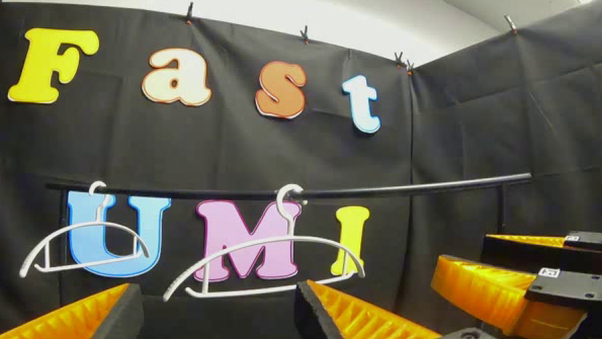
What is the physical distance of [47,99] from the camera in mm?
780

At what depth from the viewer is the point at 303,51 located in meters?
1.274

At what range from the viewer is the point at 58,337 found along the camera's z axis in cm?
8.1

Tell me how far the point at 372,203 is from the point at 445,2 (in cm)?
226.4

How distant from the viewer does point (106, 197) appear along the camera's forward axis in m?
0.770

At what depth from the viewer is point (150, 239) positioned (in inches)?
34.80

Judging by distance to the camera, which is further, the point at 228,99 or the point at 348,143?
the point at 348,143

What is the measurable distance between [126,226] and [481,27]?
10.637ft

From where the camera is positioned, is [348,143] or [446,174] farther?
[348,143]

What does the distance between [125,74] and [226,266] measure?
79.7 centimetres

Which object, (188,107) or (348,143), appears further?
(348,143)

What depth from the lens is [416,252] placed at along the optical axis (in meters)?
1.263

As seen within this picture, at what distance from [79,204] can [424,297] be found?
132.2 cm

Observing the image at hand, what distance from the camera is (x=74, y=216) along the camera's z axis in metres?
0.790

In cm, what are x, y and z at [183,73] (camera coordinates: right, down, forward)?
(-40.0, -38.1, 102.5)

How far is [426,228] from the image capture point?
1.272 metres

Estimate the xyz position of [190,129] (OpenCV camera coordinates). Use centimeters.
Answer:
(-35.9, -15.0, 100.7)
